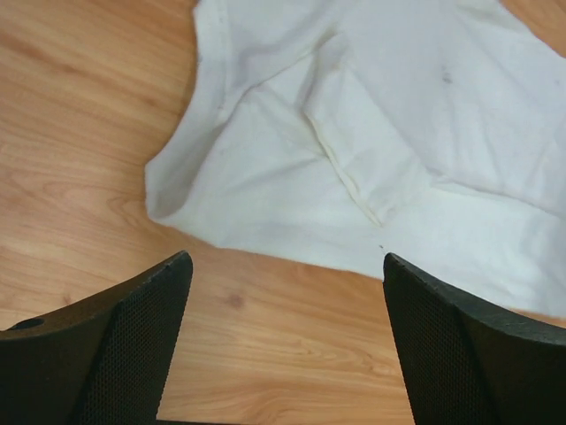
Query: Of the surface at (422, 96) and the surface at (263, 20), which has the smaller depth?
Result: surface at (263, 20)
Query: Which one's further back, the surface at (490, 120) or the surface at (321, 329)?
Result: surface at (490, 120)
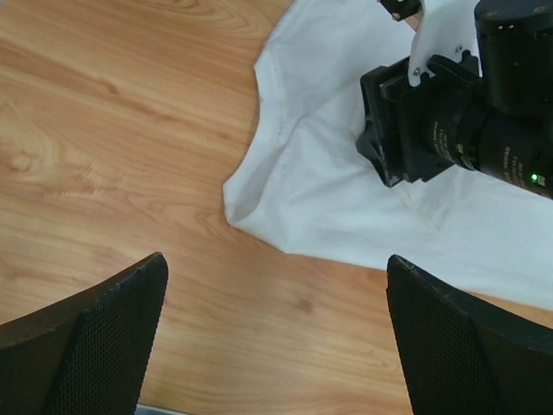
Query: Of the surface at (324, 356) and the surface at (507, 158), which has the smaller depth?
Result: surface at (507, 158)
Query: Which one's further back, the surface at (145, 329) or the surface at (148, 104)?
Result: surface at (148, 104)
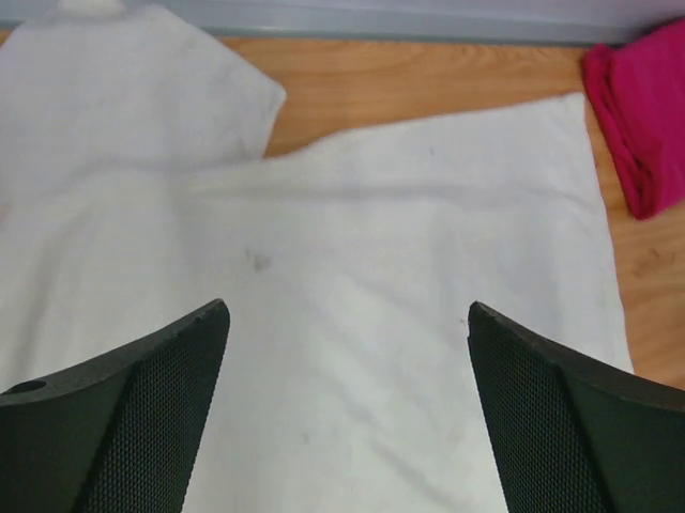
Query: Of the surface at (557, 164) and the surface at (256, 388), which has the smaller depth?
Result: surface at (256, 388)
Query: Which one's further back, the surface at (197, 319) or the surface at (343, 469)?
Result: surface at (343, 469)
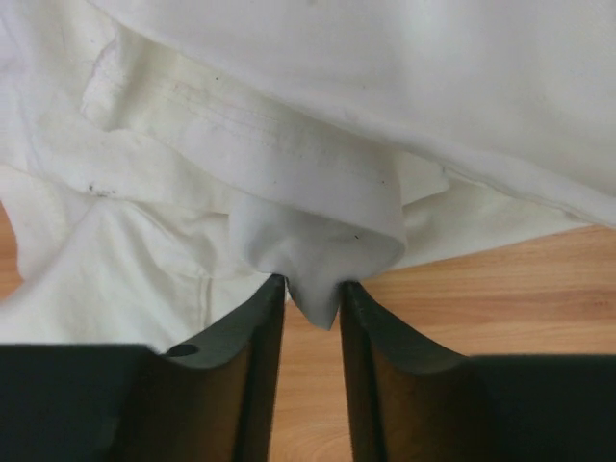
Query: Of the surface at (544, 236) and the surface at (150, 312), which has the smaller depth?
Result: surface at (544, 236)
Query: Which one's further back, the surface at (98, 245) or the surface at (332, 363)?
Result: surface at (332, 363)
